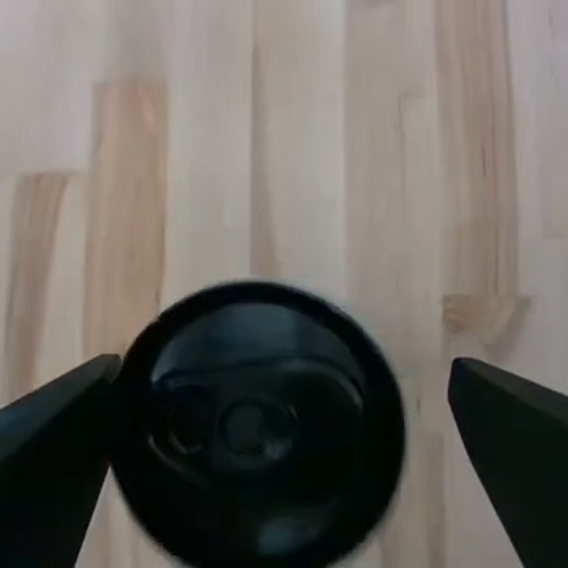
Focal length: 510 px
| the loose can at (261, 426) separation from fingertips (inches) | 0.8 |
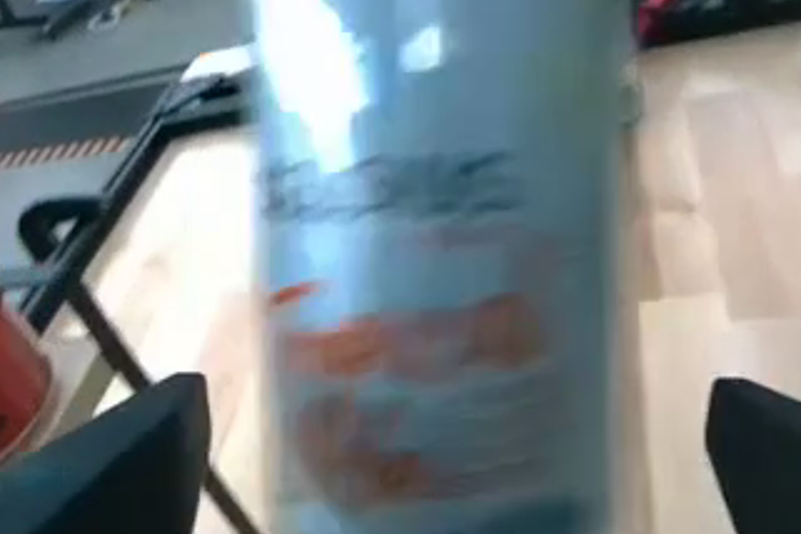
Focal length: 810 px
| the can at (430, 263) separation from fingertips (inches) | 0.9 |
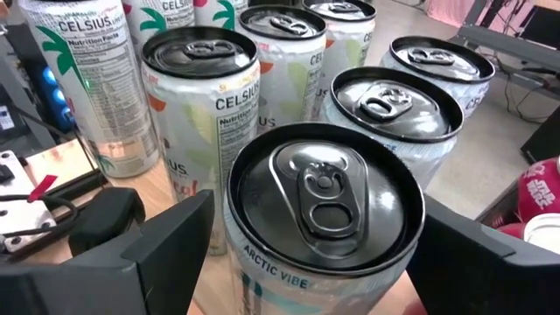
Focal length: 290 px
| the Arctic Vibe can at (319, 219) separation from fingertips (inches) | 1.3 |
